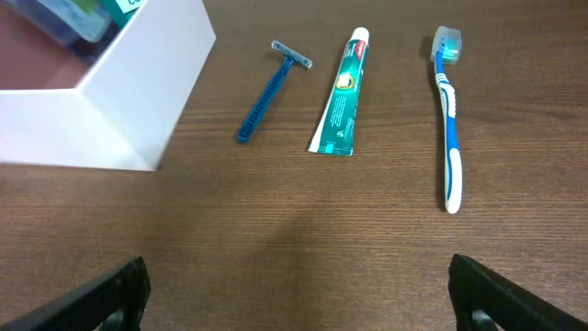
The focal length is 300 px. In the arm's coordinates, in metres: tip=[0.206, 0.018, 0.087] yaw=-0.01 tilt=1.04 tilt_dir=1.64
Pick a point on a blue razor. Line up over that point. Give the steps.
Blue razor: pixel (292, 56)
Spot straight below the gripper: (313, 318)
Gap right in the image ≈ -0.013 m
Gap up in the image ≈ 0.236 m
Image right, in the arm's axes = (cos(yaw), sin(yaw)) = (cos(-0.01), sin(-0.01)) = (1.000, -0.010)
Image up, in the arm's axes = (-sin(yaw), cos(yaw)) = (0.010, 1.000)
Move = gap right × image right + gap up × image up = -0.013 × (1.000, -0.010) + 0.236 × (0.010, 1.000) = (-0.011, 0.236) m
Goal = tip + move = (0.206, 0.018) + (-0.011, 0.236) = (0.195, 0.254) m
Distance to move = √((-0.011)² + 0.236²) = 0.236 m
Lined up to begin with (within 0.02 m)? 0.236 ≥ 0.02, so no
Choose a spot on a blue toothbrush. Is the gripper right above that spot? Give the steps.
Blue toothbrush: pixel (446, 51)
Spot straight below the gripper: (313, 318)
Gap right in the image ≈ 0.130 m
Gap up in the image ≈ 0.216 m
Image right, in the arm's axes = (cos(yaw), sin(yaw)) = (cos(-0.01), sin(-0.01)) = (1.000, -0.010)
Image up, in the arm's axes = (-sin(yaw), cos(yaw)) = (0.010, 1.000)
Move = gap right × image right + gap up × image up = 0.130 × (1.000, -0.010) + 0.216 × (0.010, 1.000) = (0.132, 0.215) m
Goal = tip + move = (0.206, 0.018) + (0.132, 0.215) = (0.338, 0.233) m
Distance to move = √(0.132² + 0.215²) = 0.252 m
Lined up (within 0.02 m)? 0.252 ≥ 0.02, so no
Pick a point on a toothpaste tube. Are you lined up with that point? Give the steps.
Toothpaste tube: pixel (332, 142)
Spot straight below the gripper: (313, 318)
Gap right in the image ≈ 0.019 m
Gap up in the image ≈ 0.124 m
Image right, in the arm's axes = (cos(yaw), sin(yaw)) = (cos(-0.01), sin(-0.01)) = (1.000, -0.010)
Image up, in the arm's axes = (-sin(yaw), cos(yaw)) = (0.010, 1.000)
Move = gap right × image right + gap up × image up = 0.019 × (1.000, -0.010) + 0.124 × (0.010, 1.000) = (0.020, 0.124) m
Goal = tip + move = (0.206, 0.018) + (0.020, 0.124) = (0.226, 0.142) m
Distance to move = √(0.020² + 0.124²) = 0.126 m
Lined up (within 0.02 m)? 0.126 ≥ 0.02, so no
